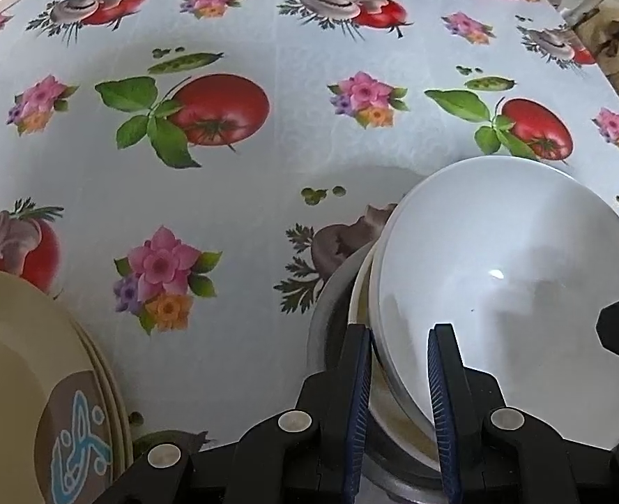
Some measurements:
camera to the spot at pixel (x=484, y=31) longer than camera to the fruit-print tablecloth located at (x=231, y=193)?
yes
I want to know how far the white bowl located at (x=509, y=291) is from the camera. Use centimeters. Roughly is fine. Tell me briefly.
Close to 16 centimetres.
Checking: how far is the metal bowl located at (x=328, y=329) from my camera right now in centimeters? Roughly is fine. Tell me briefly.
Around 17 centimetres.
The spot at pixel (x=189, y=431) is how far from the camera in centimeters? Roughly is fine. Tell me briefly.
Close to 18 centimetres.
